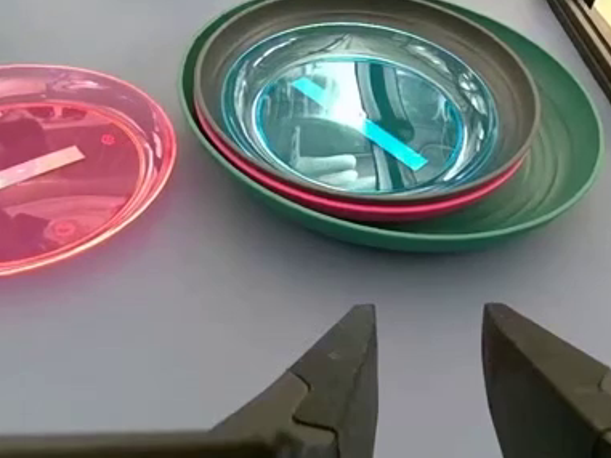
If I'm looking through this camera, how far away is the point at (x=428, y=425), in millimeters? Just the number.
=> 218
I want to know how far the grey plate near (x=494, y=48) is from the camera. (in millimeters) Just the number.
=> 340
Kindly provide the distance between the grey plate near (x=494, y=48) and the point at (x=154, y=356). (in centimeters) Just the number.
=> 28.0
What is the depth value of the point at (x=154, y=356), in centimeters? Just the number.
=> 23.7
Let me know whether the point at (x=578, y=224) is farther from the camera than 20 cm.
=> yes
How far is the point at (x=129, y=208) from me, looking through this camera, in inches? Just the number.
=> 10.7
